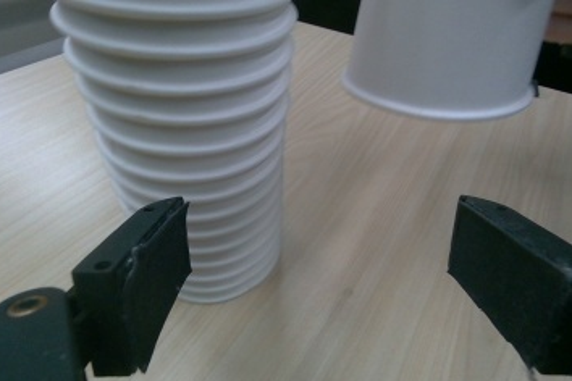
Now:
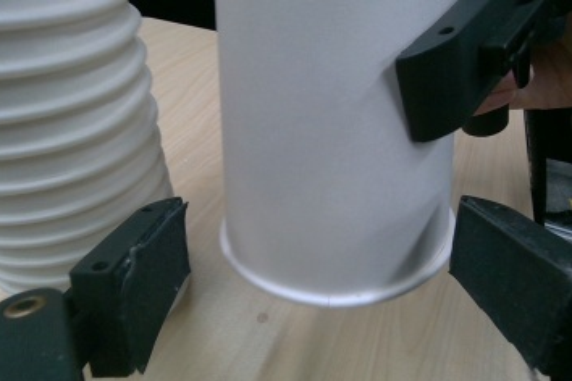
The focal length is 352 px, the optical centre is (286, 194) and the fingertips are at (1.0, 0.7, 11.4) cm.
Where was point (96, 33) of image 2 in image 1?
[256, 29]
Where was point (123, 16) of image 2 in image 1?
[282, 16]
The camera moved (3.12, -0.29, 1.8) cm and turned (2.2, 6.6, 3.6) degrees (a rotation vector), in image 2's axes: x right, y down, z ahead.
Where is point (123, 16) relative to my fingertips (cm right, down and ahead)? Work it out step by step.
Same point in image 1: (282, 16)
Lens distortion: small
Corrected for the turn = (282, 16) rotated by (-2.2, -6.6, -3.6) degrees = (231, 33)
Shift in x = 231 - 123 = 108 px
Pixels from centre = 231 - 286 = -55 px
Depth = (focal length × move right - pixels from centre × move ahead) / shift = (352 × 3.12 - (-55) × 1.8) / 108 = (1098.24 - (-99)) / 108 = 1197.24 / 108 = 11.1 cm
Right of the camera = (x - centre x) × depth / focal length = (123 - 286) × 11.1 / 352 = -5.1 cm
Down from the camera = (y - centre y) × depth / focal length = (16 - 194) × 11.1 / 352 = -5.6 cm
From the fingertips = (right, down, depth) - fingertips = (-5.1, -5.6, 11.1) - (1.0, 0.7, 11.4) = (-6.1, -6.3, -0.3) cm
Between the fingers? no
